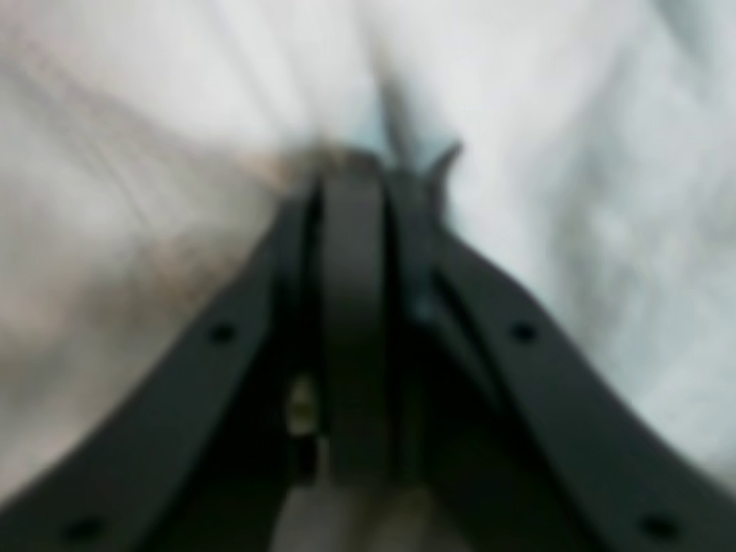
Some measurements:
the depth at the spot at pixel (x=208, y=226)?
121 mm

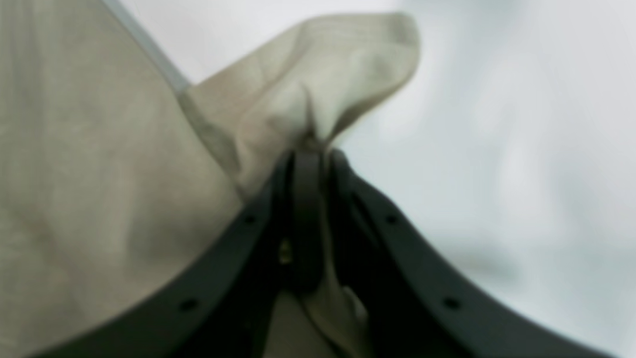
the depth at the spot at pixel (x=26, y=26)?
154 mm

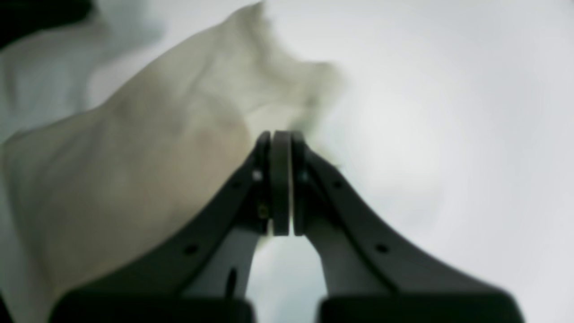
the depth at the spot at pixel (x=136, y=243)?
186 mm

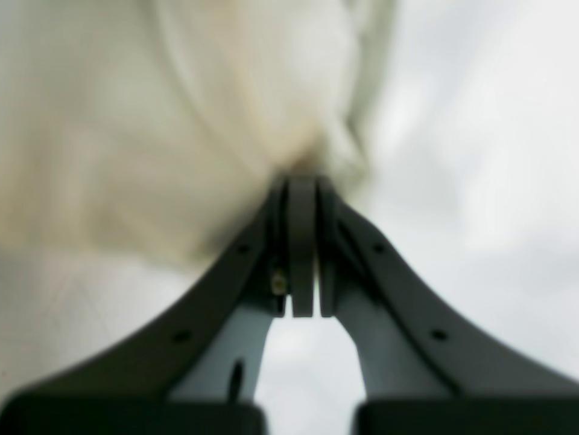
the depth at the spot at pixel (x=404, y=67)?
120 mm

